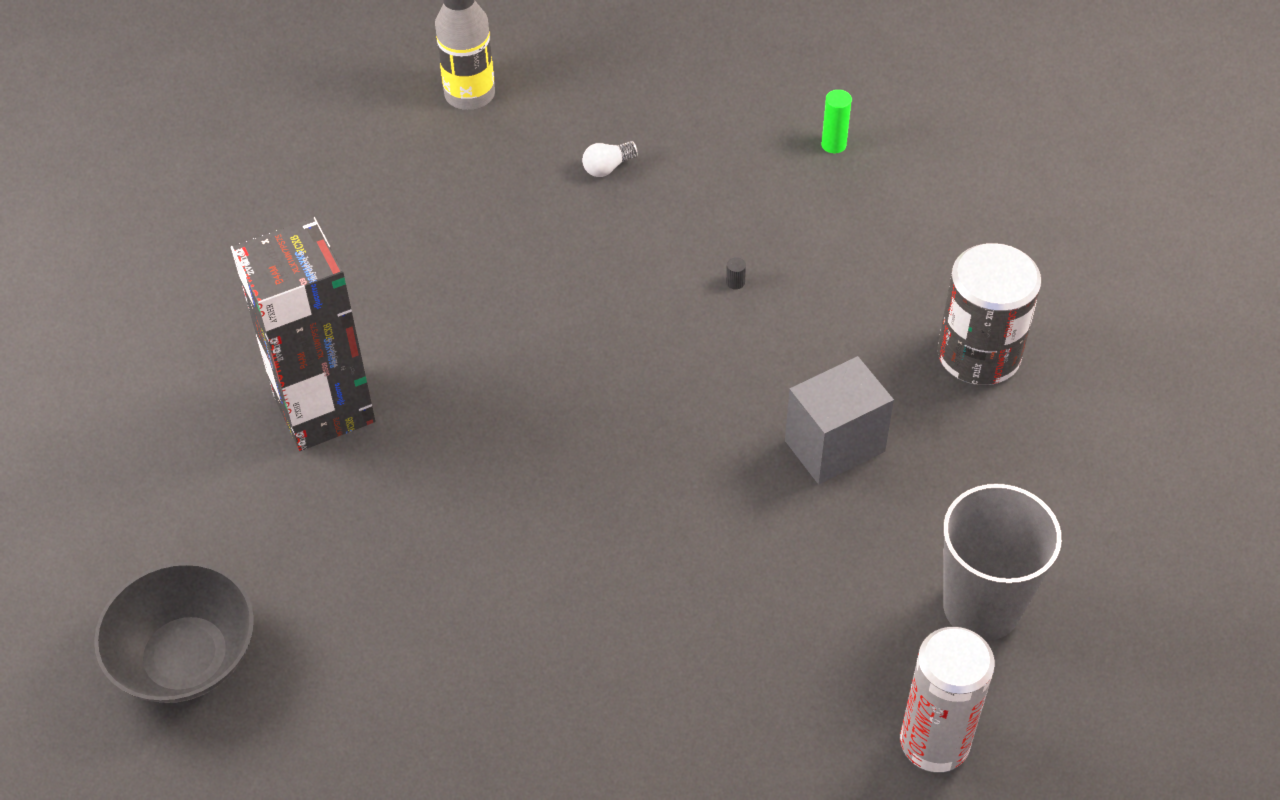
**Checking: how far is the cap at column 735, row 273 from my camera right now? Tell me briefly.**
Close to 5.4 ft.

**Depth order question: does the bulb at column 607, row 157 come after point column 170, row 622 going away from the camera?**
yes

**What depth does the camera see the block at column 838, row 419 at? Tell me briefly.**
Roughly 4.8 ft.

